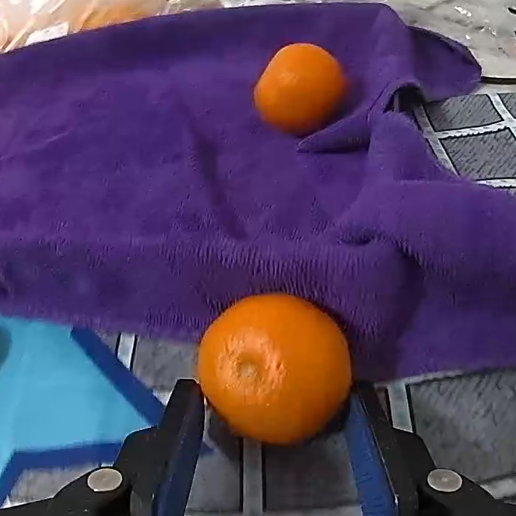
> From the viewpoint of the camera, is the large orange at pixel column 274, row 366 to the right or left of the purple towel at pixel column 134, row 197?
Right.
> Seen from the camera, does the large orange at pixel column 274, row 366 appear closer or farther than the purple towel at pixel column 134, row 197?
Closer.
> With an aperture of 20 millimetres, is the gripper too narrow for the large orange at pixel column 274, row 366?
Yep.
